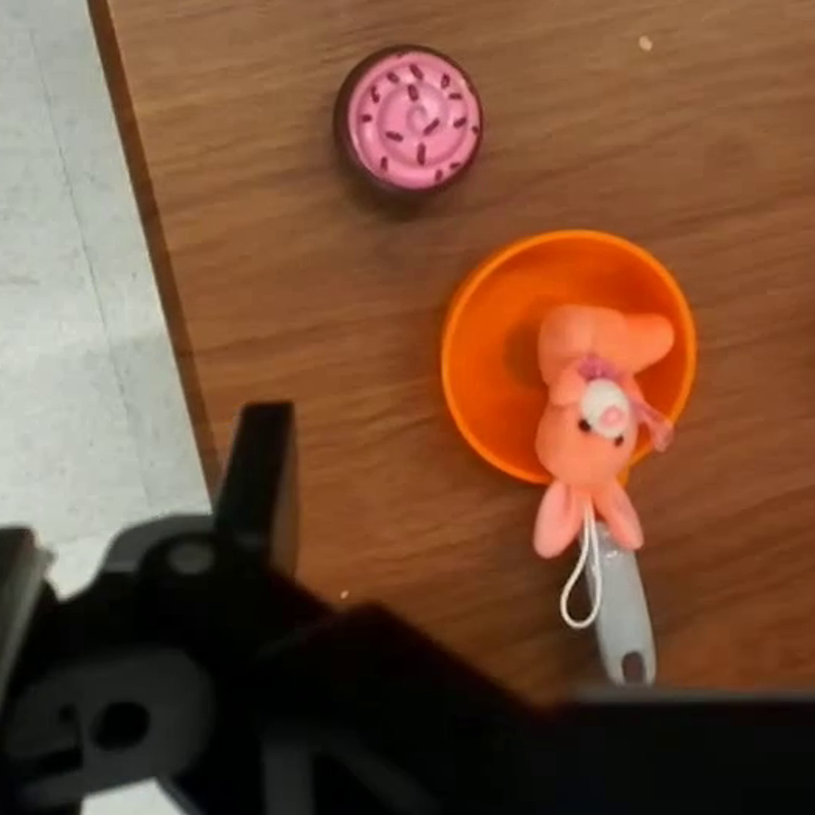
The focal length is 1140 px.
If the pink cupcake and the pink toy were accidentally swapped, on which side of the pink cupcake would the pink toy then be, left or right?
left
Which way could the pink cupcake slide in the image and risk hitting the grey handle, right or left?
right
Suppose the image is cut in two down the middle and only the right piece is saved. Is the grey handle in the saved piece?
yes
